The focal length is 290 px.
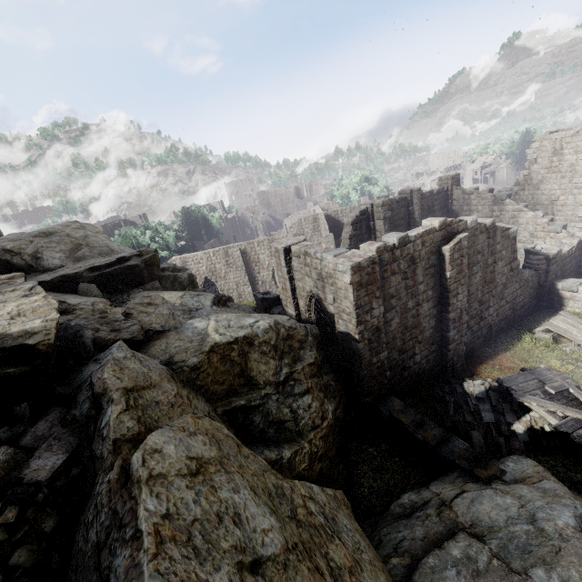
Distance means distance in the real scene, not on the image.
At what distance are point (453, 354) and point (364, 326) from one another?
20.7ft

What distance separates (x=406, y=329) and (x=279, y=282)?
21.2ft

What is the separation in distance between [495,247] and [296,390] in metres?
12.5

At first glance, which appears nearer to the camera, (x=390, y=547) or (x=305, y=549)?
(x=305, y=549)

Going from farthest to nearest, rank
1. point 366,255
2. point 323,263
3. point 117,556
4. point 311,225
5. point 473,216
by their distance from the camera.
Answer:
point 311,225 → point 473,216 → point 323,263 → point 366,255 → point 117,556

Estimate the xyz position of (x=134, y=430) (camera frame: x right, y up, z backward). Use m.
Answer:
(-2.37, -2.11, -4.39)

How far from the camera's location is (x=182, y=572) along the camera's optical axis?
8.15 feet

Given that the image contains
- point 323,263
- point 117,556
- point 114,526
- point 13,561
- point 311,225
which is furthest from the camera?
point 311,225

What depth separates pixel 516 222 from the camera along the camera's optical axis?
2211 cm

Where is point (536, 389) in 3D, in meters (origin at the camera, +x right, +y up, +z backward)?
(9.19, -3.70, -10.91)

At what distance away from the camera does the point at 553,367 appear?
42.7 ft

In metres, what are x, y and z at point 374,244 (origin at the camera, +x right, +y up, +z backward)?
(3.02, 1.70, -10.56)

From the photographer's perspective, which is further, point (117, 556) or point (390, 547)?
point (390, 547)

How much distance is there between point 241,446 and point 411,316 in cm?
943

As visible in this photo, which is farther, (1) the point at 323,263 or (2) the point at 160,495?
(1) the point at 323,263

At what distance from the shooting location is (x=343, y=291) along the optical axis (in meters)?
10.3

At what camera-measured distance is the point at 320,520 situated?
4.98 metres

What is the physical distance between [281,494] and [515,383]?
10.5 meters

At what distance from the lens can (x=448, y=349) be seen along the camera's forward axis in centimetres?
1356

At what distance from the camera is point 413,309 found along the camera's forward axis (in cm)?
1219

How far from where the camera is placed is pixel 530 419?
10.6 metres

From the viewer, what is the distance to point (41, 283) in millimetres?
11305

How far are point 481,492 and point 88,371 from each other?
395 inches
